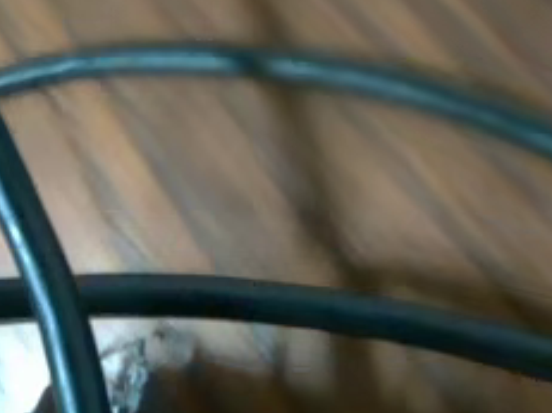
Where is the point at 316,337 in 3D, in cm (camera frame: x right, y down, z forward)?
(0.4, 1.6, 9.7)

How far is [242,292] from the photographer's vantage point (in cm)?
9.5

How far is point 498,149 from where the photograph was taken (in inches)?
3.88

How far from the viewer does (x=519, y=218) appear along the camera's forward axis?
0.097 metres

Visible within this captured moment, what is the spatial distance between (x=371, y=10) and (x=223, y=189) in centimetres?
3.0

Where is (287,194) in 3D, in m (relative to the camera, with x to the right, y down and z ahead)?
(0.001, -0.002, 0.101)

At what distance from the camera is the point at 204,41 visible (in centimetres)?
10.8

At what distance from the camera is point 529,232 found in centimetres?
9.6

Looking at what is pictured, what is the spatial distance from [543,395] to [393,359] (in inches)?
0.61

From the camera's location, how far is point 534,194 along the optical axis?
0.318 feet

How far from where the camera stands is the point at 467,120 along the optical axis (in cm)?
9.9

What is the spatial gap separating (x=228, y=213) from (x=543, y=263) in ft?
0.119

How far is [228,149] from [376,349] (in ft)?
0.102

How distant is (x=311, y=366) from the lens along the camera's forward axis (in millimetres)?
97

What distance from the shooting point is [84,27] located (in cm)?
11.1

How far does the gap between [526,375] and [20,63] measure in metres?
0.078

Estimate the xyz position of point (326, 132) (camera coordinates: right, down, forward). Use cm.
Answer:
(0.6, -0.9, 10.2)
